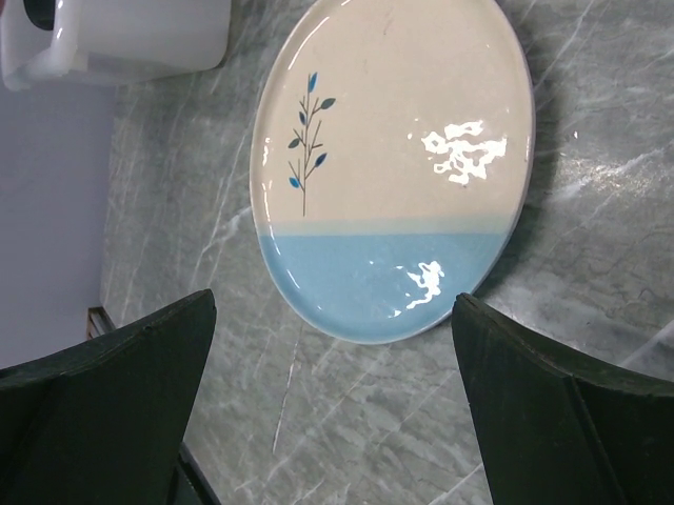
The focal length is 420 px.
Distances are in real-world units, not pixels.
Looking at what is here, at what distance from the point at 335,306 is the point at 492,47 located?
0.164m

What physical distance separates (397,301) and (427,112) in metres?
0.102

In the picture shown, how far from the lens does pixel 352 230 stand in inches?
9.97

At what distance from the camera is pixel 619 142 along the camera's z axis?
0.154 meters

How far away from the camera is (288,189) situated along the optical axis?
29.0 cm

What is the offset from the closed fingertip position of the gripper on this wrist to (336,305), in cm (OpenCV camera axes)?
(0.0, 1.6, 11.1)

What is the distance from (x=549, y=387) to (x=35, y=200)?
2.399ft

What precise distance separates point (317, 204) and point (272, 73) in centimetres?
10.1

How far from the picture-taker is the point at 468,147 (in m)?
0.197

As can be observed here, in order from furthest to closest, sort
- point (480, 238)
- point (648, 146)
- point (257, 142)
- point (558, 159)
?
point (257, 142) > point (480, 238) > point (558, 159) > point (648, 146)

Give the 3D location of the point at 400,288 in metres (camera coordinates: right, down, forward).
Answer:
(0.031, 0.021, 0.228)

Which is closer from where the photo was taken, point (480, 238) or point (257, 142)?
point (480, 238)

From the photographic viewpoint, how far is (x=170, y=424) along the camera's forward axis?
0.369 ft

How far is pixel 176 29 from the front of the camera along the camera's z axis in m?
0.316

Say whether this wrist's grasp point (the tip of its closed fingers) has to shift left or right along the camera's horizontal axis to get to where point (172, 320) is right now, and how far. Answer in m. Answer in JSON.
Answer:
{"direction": "left", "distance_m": 0.042}

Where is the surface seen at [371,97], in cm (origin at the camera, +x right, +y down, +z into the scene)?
(1.5, -8.9, 24.0)

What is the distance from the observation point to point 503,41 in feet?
0.587

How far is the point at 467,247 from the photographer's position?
7.80 inches

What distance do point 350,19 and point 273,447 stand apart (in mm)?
311

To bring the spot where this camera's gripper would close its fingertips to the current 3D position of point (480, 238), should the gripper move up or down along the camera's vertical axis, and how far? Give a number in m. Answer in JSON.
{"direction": "up", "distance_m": 0.024}

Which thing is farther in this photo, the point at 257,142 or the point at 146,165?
the point at 146,165

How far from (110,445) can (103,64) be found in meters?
0.333

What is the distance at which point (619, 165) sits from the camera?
154 millimetres

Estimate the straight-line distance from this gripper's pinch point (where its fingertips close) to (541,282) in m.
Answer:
0.093

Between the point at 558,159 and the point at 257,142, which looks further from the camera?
the point at 257,142

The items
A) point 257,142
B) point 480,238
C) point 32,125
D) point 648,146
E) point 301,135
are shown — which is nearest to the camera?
point 648,146

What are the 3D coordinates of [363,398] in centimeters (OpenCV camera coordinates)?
(1.2, 9.0, 25.2)
